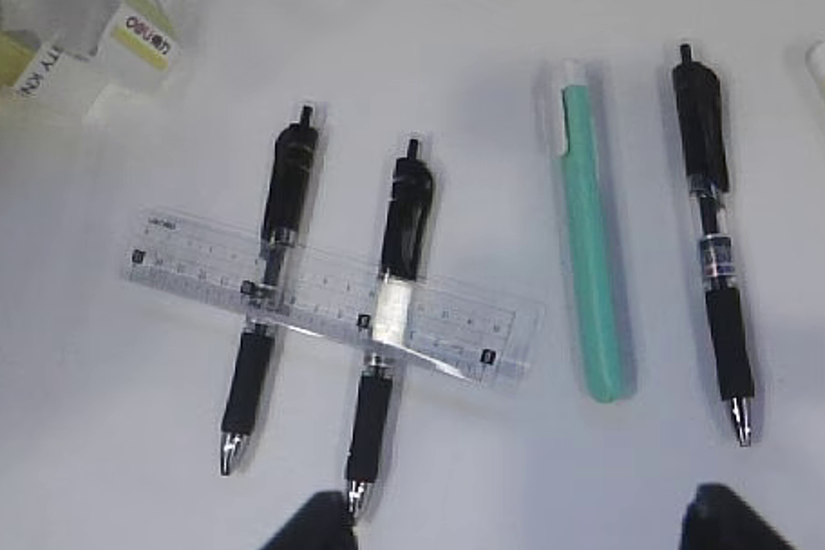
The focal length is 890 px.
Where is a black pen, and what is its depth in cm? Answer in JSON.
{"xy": [693, 82], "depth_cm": 32.0}
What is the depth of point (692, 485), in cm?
30.5
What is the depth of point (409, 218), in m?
0.34
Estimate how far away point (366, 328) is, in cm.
33.0
